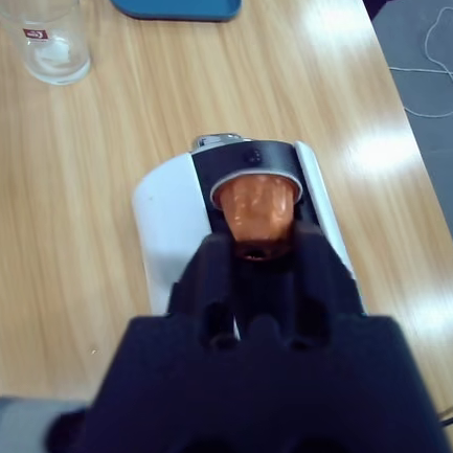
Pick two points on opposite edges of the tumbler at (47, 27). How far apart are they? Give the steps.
Actual size: about 6.3 cm
Opposite edges: (9, 35), (82, 20)
Apparent size = sqrt((82 - 9)^2 + (35 - 20)^2) = 75 px
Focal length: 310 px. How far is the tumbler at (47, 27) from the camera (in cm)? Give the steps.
Distance from the camera = focal length * actual size / apparent size = 310 * 6.3 / 75 = 26.0 cm
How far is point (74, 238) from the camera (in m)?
0.301
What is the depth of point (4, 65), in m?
0.314
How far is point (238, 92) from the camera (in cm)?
39.3
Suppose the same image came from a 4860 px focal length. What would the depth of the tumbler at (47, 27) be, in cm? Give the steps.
Distance from the camera = focal length * actual size / apparent size = 4860 * 6.3 / 75 = 408.2 cm
